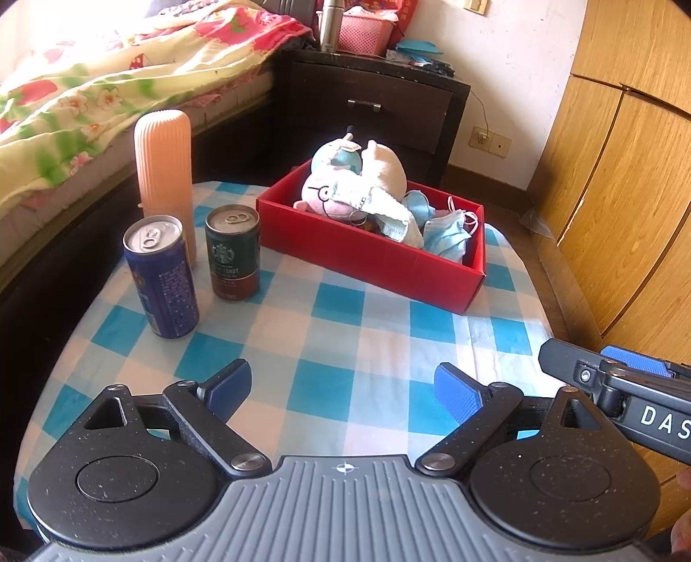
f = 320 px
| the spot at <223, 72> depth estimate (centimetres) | 52.7 |
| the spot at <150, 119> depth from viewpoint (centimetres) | 22.6 |
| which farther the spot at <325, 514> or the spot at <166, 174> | spot at <166, 174> |
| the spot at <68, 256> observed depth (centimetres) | 30.4 |
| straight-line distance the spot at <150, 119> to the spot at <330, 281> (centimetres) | 27.3 |
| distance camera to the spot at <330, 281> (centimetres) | 39.2 |
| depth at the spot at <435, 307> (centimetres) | 38.7 |
